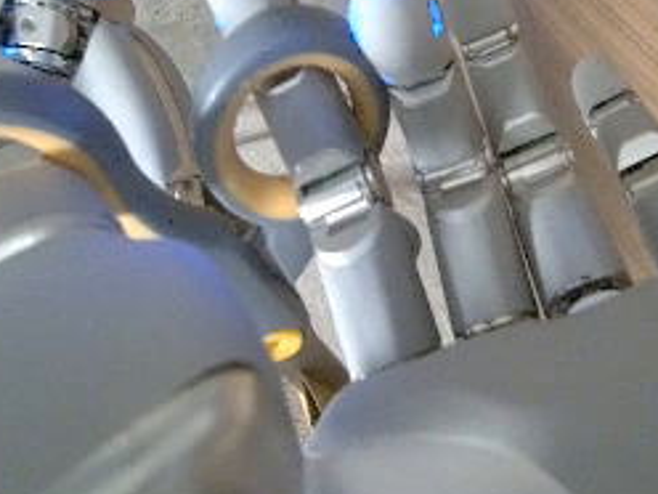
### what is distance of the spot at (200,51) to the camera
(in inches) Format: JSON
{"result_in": 38.6}

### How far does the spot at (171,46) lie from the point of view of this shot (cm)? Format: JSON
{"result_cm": 96.6}

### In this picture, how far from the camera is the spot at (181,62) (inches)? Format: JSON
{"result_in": 38.9}

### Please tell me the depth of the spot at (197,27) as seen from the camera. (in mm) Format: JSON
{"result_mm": 953}

